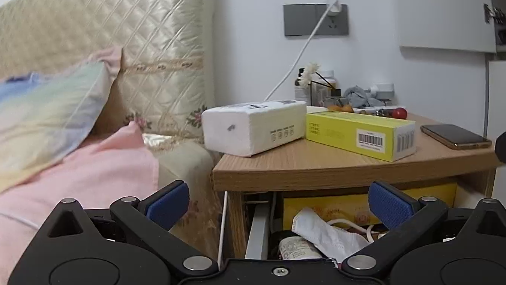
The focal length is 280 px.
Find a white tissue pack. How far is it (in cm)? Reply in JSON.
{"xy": [254, 127], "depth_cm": 33.5}
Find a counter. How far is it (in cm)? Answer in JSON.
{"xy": [353, 162], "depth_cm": 30.6}
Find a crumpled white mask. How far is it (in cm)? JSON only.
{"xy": [327, 232], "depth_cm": 31.8}
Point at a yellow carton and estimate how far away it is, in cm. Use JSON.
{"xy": [361, 134], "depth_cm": 33.0}
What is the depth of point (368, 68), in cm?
73.2
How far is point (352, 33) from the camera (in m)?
0.720
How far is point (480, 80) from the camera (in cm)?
72.9
